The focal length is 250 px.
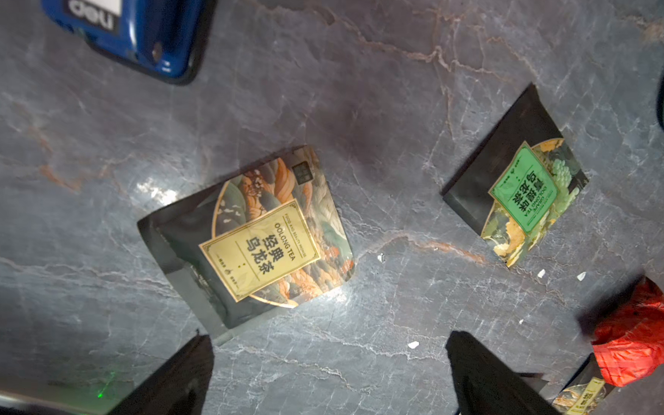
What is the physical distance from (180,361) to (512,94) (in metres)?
0.20

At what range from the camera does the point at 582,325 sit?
0.798ft

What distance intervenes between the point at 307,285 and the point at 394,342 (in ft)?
0.28

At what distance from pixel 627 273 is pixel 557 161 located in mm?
161

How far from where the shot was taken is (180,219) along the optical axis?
0.394ft

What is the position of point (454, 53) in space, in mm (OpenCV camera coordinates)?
(63, -74, 130)

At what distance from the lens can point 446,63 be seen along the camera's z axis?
13.0 cm

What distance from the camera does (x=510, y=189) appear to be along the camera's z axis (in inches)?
6.30

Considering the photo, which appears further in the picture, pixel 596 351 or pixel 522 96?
pixel 596 351

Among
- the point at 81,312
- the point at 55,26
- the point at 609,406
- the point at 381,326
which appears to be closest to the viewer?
the point at 55,26

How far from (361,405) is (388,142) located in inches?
7.36

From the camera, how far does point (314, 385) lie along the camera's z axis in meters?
0.18

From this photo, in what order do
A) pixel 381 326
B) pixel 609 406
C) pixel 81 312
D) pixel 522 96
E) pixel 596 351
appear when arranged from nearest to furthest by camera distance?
pixel 81 312 → pixel 522 96 → pixel 381 326 → pixel 596 351 → pixel 609 406

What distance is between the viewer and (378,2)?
114 millimetres

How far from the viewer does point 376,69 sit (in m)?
0.12

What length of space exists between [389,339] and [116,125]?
0.20 meters

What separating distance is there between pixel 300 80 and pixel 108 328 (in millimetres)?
152

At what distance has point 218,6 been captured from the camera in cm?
10.0

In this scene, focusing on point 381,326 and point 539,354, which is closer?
point 381,326

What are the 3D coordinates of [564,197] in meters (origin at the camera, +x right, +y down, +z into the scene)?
(0.162, -0.007, 0.178)

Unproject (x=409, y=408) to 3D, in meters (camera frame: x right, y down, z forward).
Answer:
(0.065, 0.157, 0.217)

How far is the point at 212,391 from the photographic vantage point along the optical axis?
161 mm

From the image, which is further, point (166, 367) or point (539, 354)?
point (539, 354)
